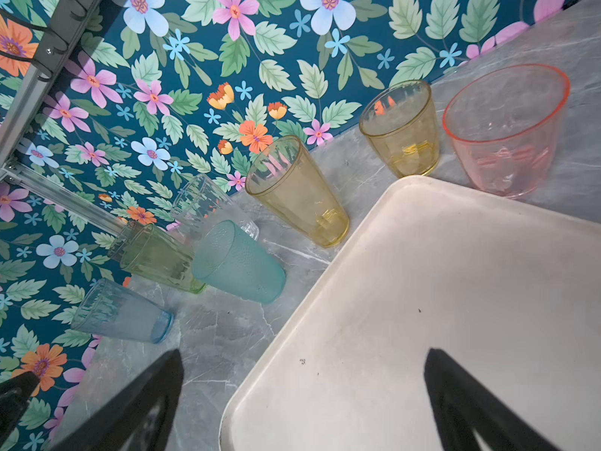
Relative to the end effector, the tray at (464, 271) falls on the right.
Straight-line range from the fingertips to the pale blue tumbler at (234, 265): 22.3 cm.
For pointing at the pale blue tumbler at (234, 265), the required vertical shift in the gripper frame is down.
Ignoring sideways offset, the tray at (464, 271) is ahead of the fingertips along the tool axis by 13.2 cm.
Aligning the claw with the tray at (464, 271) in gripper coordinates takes 15.9 cm right and 6.4 cm down.
